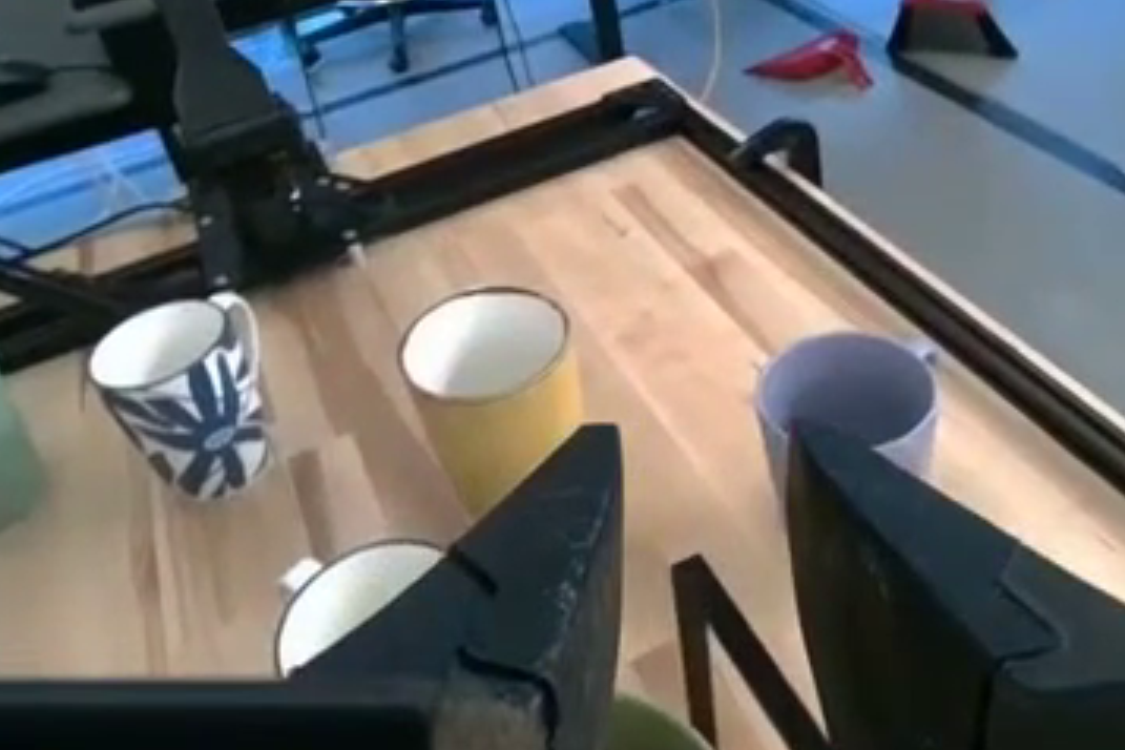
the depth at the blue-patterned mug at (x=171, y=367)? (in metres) 0.623m or so.
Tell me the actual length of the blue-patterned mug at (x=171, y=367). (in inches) It's about 4.9in long.
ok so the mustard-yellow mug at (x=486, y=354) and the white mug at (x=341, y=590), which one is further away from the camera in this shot It's the mustard-yellow mug.
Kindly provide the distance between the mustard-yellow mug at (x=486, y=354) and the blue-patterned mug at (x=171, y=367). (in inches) That's roughly 8.1in.
